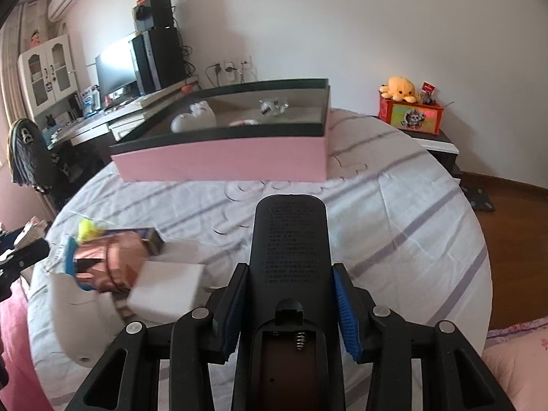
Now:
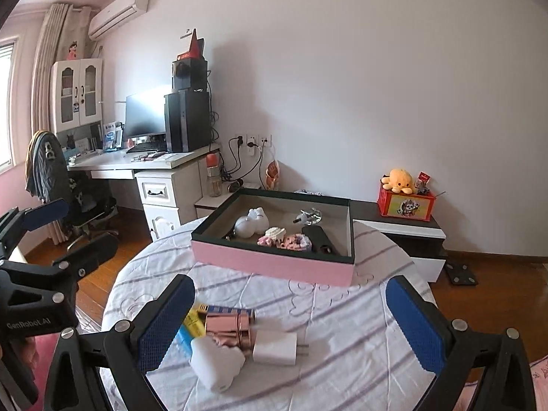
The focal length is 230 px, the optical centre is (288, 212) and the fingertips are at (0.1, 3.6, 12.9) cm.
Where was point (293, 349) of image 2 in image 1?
[188, 297]
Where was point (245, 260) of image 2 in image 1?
[174, 161]
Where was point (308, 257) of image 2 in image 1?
[256, 135]
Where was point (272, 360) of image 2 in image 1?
[152, 316]
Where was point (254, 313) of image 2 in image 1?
[158, 234]
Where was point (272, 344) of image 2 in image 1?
[160, 286]
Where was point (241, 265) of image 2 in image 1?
[170, 172]
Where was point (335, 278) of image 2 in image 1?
[300, 168]
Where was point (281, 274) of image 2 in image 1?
[221, 173]
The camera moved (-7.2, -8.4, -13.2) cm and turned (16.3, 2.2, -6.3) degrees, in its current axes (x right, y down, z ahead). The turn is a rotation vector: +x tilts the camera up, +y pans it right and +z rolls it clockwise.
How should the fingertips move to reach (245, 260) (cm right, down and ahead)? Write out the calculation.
In image 1: (174, 161)
Lens distortion: too large to triangulate
Depth ≈ 36.5 cm
Right of the camera ≈ -7.1 cm
Down from the camera ≈ 7.7 cm
From the fingertips = (right, down, depth) - fingertips = (-7.1, 7.7, 36.5) - (0.1, 3.6, 12.9) = (-7.2, 4.1, 23.6) cm
Between the fingers? no
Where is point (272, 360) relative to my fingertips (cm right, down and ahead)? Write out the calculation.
In image 1: (152, 316)
Lens distortion: too large to triangulate
Depth ≈ 22.1 cm
Right of the camera ≈ -1.8 cm
Down from the camera ≈ 16.8 cm
From the fingertips = (right, down, depth) - fingertips = (-1.8, 16.8, 22.1) - (0.1, 3.6, 12.9) = (-1.9, 13.2, 9.2) cm
Between the fingers? no
